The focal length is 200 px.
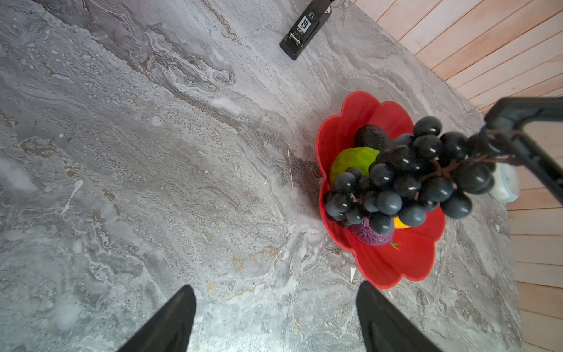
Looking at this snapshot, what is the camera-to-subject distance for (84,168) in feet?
0.586

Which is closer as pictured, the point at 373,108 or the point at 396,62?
the point at 373,108

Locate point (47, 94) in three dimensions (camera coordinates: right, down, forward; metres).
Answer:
(-0.205, -0.073, 0.177)

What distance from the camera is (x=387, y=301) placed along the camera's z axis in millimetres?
79

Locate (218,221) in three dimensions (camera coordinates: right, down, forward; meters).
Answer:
(-0.063, 0.042, 0.219)

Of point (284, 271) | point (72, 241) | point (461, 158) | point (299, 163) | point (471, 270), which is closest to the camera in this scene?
point (461, 158)

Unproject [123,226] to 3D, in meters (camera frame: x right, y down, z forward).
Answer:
(-0.141, 0.039, 0.183)

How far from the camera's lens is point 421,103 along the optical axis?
44.7 centimetres

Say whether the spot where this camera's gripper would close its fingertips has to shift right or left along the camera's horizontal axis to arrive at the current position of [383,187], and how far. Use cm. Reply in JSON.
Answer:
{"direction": "right", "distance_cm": 9.4}

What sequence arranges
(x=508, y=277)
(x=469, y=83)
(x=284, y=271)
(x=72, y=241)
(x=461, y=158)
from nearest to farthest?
(x=461, y=158) → (x=72, y=241) → (x=284, y=271) → (x=508, y=277) → (x=469, y=83)

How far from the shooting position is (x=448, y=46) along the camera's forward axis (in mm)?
476

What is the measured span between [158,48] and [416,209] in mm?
303

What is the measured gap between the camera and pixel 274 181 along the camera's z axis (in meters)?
0.256

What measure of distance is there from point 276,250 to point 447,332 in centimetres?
36.4

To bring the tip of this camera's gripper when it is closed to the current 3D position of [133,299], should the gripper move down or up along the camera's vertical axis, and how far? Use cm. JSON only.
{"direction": "down", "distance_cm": 4.8}

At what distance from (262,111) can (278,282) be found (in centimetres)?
20.4

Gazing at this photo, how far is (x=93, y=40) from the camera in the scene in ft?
0.653

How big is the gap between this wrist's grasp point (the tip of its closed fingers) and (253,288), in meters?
0.144

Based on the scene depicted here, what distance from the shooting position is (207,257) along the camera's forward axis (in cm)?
20.8

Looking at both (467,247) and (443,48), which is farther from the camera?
(443,48)

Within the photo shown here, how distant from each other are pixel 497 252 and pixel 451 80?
432 mm

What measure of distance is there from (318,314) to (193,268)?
6.40 inches

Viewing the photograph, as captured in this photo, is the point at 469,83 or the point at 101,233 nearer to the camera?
the point at 101,233

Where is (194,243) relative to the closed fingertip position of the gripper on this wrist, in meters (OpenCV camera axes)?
(-0.084, 0.010, 0.111)

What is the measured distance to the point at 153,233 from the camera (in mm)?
192

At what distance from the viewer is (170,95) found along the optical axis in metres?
0.221

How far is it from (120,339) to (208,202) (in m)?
0.130
